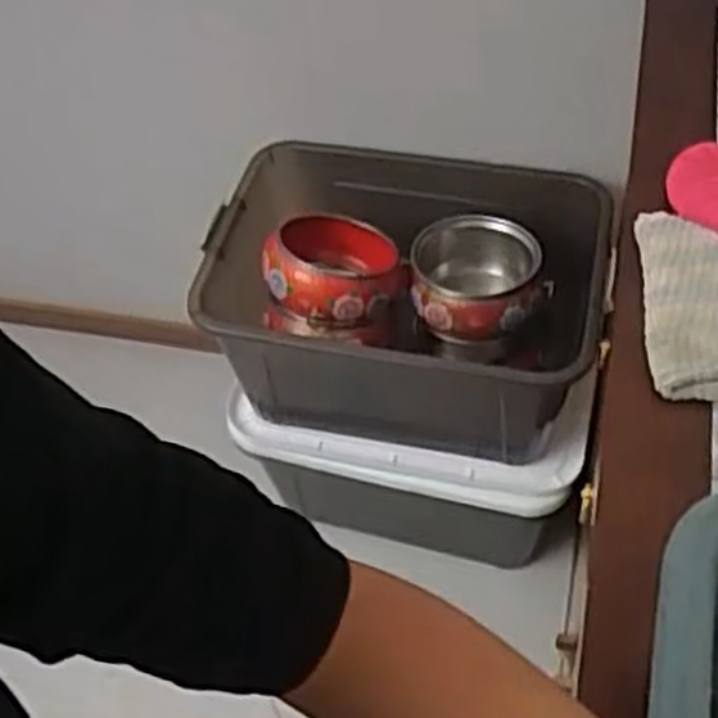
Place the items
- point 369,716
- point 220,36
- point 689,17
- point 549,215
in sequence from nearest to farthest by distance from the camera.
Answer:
point 369,716 → point 689,17 → point 220,36 → point 549,215

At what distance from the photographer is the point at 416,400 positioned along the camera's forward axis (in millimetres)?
1438

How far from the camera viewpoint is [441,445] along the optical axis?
1.43 metres

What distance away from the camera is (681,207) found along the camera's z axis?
0.81 metres

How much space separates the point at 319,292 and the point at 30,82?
536mm

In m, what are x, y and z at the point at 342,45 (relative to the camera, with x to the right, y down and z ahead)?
(-0.020, -0.368, 1.159)

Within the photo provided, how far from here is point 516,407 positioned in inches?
55.71

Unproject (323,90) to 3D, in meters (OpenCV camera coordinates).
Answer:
(-0.047, -0.348, 1.283)

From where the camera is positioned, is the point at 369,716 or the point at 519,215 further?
the point at 519,215

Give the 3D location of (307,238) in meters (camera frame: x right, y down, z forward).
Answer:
(-0.070, -0.166, 1.369)

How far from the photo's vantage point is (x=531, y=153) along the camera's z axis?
1307mm

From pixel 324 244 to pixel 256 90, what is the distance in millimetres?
225

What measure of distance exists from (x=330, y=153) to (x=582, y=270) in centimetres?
39.1

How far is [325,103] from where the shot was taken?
130.8cm

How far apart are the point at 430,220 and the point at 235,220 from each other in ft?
0.94

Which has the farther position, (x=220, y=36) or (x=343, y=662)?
(x=220, y=36)

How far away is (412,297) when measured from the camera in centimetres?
130.7

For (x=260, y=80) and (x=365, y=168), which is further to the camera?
(x=365, y=168)

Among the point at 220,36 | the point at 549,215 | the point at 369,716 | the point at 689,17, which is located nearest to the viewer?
the point at 369,716

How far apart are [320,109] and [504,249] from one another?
12.49 inches

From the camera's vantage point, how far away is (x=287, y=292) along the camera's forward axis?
127.4cm

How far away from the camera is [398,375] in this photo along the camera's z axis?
1.44m

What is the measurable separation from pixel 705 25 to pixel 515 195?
0.40 meters
